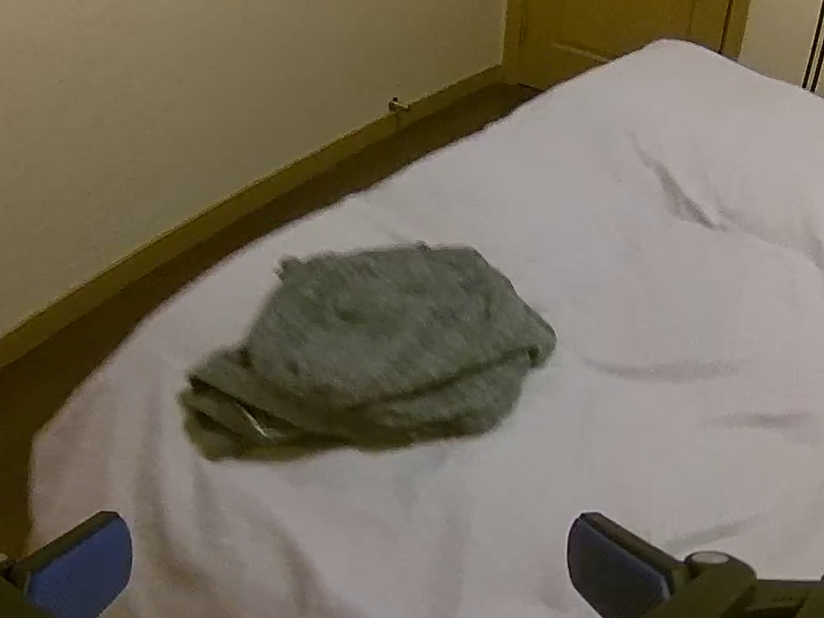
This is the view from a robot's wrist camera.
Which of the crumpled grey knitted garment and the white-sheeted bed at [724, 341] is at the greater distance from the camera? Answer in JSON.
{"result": "white-sheeted bed"}

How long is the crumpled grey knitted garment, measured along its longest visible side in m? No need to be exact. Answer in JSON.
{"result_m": 0.28}

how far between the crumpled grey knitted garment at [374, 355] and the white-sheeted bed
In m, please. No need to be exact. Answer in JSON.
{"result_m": 0.36}

